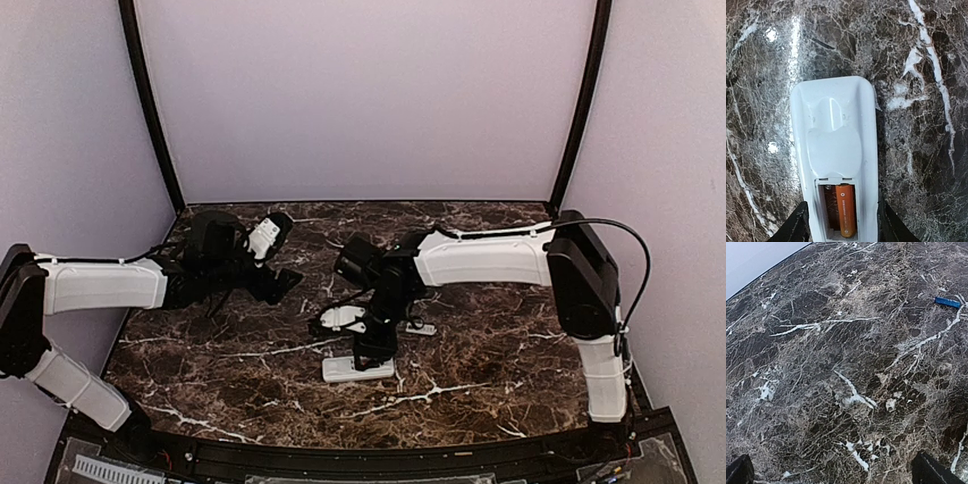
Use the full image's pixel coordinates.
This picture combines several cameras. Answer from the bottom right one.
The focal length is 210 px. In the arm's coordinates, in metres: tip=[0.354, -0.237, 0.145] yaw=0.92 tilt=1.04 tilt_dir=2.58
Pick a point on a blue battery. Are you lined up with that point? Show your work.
Blue battery: at (948, 302)
Where the gripper would land, going straight down: (852, 475)
Gap right in the image ≈ 0.171 m
Gap up in the image ≈ 0.228 m
Image right, in the arm's axes = (cos(yaw), sin(yaw)) = (cos(0.92), sin(0.92)) = (0.606, 0.796)
Image up, in the arm's axes = (-sin(yaw), cos(yaw)) = (-0.796, 0.606)
Move = gap right × image right + gap up × image up = 0.171 × (0.606, 0.796) + 0.228 × (-0.796, 0.606) = (-0.078, 0.274) m
Target = tip + move = (0.354, -0.237) + (-0.078, 0.274) = (0.276, 0.037) m
Length of the move = √((-0.078)² + 0.274²) = 0.285 m
Lined up (within 0.02 m)? 0.285 ≥ 0.02, so no
